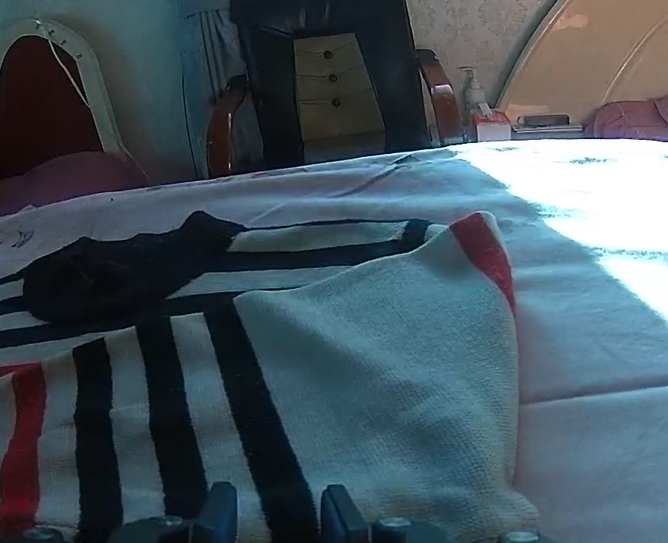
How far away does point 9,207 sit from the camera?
1.41 metres

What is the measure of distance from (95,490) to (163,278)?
0.17 metres

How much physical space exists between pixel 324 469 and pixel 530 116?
5.277ft

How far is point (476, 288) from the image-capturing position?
279 millimetres

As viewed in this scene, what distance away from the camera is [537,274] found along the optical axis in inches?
12.08

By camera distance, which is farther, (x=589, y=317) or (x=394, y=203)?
(x=394, y=203)

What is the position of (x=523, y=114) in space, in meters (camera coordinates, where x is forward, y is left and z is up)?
(1.608, -0.554, 0.470)

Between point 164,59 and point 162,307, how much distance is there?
57.74 inches

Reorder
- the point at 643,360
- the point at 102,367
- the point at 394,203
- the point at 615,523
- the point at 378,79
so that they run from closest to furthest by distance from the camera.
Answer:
the point at 615,523 → the point at 643,360 → the point at 102,367 → the point at 394,203 → the point at 378,79

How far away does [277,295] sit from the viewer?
310 millimetres

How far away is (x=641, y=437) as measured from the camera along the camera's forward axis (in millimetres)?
205

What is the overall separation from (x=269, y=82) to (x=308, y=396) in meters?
1.37

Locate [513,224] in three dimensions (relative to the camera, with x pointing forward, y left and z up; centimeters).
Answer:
(35.6, -11.3, 3.2)

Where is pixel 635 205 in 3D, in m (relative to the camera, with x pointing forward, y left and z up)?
(0.362, -0.207, 0.051)

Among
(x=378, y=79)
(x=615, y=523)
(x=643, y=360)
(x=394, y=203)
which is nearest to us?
(x=615, y=523)

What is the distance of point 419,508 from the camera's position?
0.597ft

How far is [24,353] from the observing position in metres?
0.31

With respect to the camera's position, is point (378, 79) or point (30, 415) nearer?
point (30, 415)

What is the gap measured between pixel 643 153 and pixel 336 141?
1146mm

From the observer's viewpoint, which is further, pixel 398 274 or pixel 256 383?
pixel 398 274

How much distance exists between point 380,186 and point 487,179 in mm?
79

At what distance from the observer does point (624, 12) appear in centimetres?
138.3

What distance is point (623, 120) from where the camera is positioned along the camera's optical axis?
146.6 centimetres
